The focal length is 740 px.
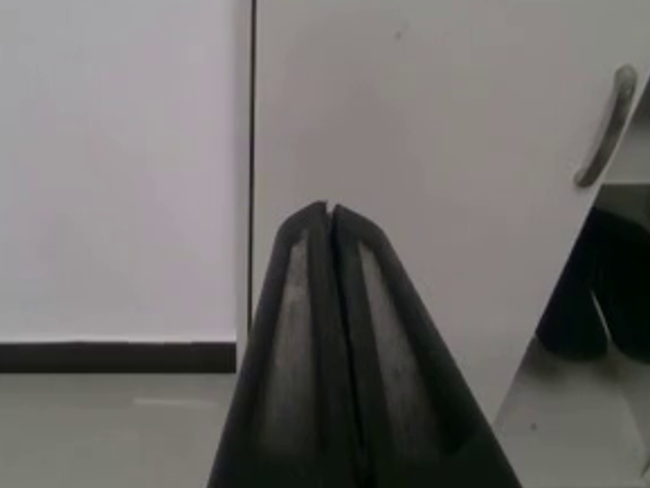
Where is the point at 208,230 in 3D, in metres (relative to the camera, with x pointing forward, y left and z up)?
(1.033, 0.167, 0.020)

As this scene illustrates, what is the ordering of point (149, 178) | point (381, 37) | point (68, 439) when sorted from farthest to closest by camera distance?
1. point (68, 439)
2. point (149, 178)
3. point (381, 37)

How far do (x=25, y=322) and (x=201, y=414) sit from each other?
31.9cm

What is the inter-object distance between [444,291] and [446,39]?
0.256 meters

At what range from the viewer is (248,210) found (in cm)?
56.0

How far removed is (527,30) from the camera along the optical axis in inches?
19.38

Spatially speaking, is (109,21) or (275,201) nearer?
(275,201)

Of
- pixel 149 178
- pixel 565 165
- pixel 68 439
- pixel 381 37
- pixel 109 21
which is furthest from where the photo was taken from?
pixel 68 439

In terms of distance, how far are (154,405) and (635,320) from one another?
2.419 ft

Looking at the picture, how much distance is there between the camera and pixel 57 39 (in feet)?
2.657

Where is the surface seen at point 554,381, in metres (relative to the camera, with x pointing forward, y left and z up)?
(1.125, -0.341, -0.205)

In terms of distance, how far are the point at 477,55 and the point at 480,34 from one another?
14 millimetres

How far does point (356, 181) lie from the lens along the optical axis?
568 millimetres

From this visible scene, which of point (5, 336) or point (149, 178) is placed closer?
point (149, 178)

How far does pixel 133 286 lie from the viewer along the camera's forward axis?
1099 mm

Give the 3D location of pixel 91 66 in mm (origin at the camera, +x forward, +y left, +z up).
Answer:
(837, 272, 206)

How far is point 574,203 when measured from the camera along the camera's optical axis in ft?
1.997

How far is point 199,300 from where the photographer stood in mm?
1137

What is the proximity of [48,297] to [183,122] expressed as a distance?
0.399 meters

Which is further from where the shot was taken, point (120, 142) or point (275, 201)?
point (120, 142)

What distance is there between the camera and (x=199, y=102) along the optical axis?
0.886 m

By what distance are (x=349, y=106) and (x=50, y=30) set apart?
1.492ft

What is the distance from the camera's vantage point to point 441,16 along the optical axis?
1.566 ft
